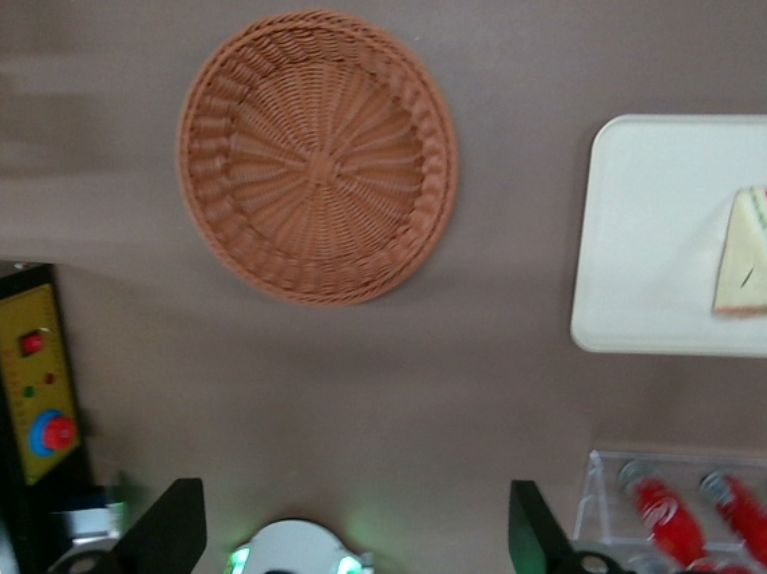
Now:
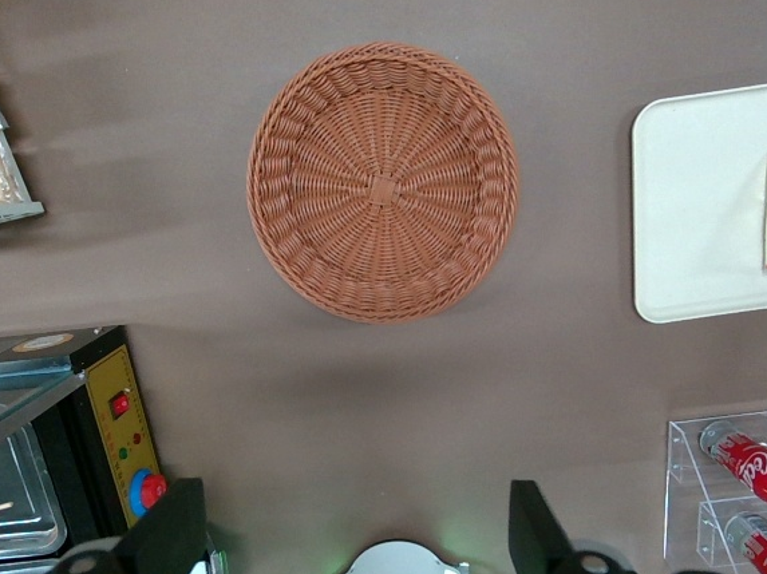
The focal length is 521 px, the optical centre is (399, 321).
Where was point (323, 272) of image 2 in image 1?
[251, 243]
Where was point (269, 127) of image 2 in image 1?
[204, 84]
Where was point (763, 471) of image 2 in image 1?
[666, 518]
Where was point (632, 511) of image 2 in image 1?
hidden
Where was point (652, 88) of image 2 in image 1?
[622, 103]
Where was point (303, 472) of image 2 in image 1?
[216, 438]
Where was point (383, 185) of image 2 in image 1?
[321, 162]
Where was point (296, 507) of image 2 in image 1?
[207, 471]
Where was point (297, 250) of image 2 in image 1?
[226, 217]
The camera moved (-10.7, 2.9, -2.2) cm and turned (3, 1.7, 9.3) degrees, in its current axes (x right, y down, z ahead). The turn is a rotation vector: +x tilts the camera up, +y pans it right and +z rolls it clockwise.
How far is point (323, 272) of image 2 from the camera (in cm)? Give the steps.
Match in image 1: (251, 243)
Lens distortion: small
Corrected for the turn = (251, 243) rotated by (-3, -1.7, -9.3) degrees = (226, 296)
Parallax in x = 226 - 323 = -97 px
Pixels from centre = 226 - 399 = -173 px
Depth = (focal length · move right - pixels from centre · move ahead) / parallax = (521 · (-10.7) - (-173) · (-2.2)) / (-97) = (-5574.7 - 380.6) / (-97) = -5955.3 / (-97) = 61.4 cm
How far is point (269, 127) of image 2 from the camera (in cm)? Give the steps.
Match in image 1: (204, 84)
Lens distortion: small
Corrected for the turn = (204, 84) rotated by (-3, -1.7, -9.3) degrees = (157, 149)
Parallax in x = 157 - 269 = -112 px
Pixels from centre = 157 - 399 = -242 px
Depth = (focal length · move right - pixels from centre · move ahead) / parallax = (521 · (-10.7) - (-242) · (-2.2)) / (-112) = (-5574.7 - 532.4) / (-112) = -6107.1 / (-112) = 54.5 cm
